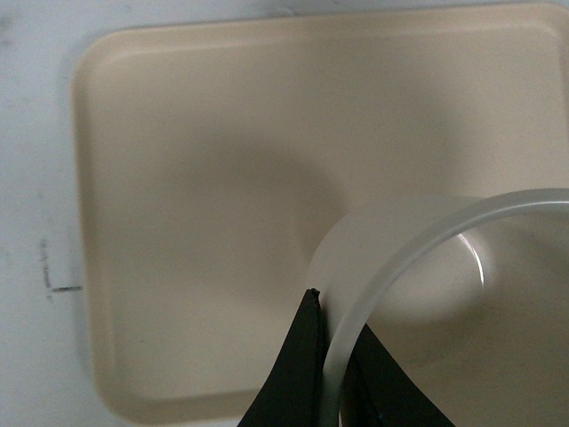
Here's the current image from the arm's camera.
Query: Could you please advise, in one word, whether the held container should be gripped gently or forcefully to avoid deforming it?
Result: Gently
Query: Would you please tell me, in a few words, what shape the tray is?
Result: Rectangular with rounded corners
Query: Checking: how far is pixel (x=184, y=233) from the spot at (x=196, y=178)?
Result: 32 mm
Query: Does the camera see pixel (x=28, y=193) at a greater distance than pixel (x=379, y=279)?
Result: Yes
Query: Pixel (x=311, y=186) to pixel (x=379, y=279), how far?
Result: 137 mm
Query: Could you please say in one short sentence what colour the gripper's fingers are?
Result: The gripper's fingers are black.
